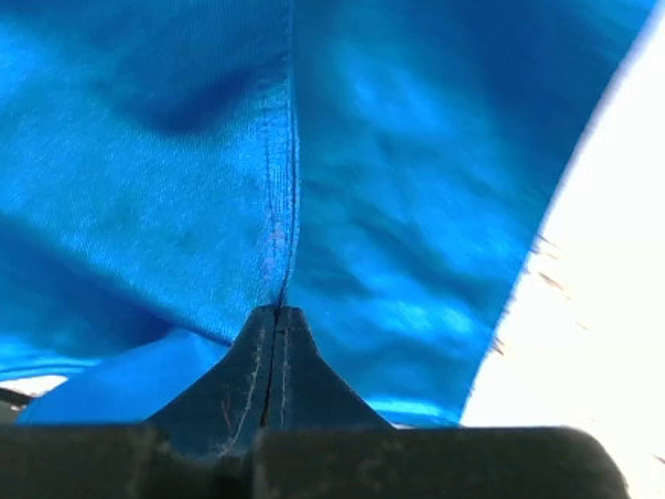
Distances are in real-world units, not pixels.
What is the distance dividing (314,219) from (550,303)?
82 mm

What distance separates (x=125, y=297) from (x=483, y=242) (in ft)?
0.42

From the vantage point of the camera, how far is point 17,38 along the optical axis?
0.477 feet

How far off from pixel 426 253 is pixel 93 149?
0.10 metres

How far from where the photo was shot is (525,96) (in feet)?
0.47

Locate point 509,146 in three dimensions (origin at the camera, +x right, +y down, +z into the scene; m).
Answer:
(0.045, -0.026, 0.155)

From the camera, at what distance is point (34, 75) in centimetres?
15.4

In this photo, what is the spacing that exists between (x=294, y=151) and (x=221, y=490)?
12.4 cm

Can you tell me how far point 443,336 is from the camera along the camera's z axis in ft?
0.71

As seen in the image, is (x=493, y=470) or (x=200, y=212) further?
(x=200, y=212)

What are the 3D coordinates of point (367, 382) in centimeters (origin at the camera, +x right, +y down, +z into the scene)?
(1.4, 5.2, 23.7)

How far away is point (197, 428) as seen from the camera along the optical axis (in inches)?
2.97

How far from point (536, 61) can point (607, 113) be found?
23 millimetres

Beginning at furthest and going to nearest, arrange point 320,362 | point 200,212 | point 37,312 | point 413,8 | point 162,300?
point 37,312 > point 162,300 > point 200,212 > point 413,8 > point 320,362

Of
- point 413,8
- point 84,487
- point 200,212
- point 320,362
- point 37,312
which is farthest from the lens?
point 37,312

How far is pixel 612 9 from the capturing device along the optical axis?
12.6cm

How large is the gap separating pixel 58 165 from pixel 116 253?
37mm

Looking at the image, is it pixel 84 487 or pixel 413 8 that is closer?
pixel 84 487

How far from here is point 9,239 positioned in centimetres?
20.3

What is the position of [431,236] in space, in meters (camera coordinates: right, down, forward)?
(0.029, -0.004, 0.179)

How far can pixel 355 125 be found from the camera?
0.15 meters

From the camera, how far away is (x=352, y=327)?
0.705 feet

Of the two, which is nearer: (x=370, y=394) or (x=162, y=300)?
(x=162, y=300)
